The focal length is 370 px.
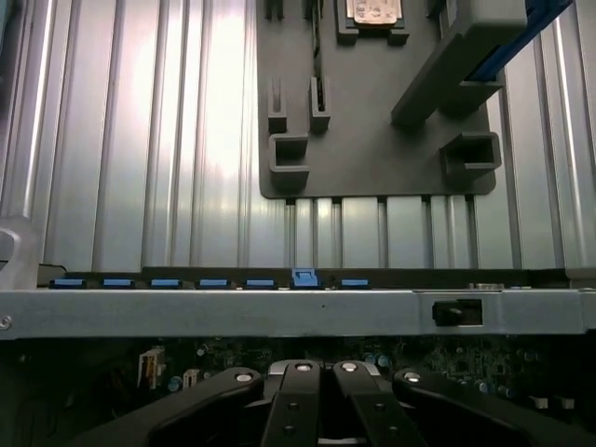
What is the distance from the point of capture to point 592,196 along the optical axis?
334mm

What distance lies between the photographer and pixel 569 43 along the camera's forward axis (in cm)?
36.1

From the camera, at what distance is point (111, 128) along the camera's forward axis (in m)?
0.324

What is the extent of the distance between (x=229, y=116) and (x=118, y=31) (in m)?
0.137

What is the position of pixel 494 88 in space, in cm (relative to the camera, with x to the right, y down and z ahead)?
(16.5, -11.7, 30.4)

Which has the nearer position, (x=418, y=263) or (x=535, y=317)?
(x=535, y=317)

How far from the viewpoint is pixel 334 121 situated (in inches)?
12.94

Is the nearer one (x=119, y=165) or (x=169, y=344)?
(x=169, y=344)

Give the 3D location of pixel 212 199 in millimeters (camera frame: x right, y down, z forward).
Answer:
(-73, -25, 318)

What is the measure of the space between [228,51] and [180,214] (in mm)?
162

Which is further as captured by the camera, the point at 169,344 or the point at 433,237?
the point at 433,237

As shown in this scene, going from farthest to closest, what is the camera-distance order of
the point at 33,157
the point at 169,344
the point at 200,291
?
the point at 33,157
the point at 169,344
the point at 200,291

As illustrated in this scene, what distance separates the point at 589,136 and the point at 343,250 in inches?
10.30

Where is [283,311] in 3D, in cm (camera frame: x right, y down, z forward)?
(-0.5, 3.1, 13.6)

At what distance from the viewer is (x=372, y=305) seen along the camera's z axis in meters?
0.138

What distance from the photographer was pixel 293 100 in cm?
33.0

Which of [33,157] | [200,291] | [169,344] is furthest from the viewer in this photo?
[33,157]

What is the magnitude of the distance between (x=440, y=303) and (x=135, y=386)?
0.205 meters

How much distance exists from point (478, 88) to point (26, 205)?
39.3 cm

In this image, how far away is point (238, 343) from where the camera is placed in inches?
11.00

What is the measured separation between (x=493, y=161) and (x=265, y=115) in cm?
19.4

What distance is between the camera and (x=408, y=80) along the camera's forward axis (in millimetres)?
338

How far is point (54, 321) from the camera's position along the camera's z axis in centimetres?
13.1
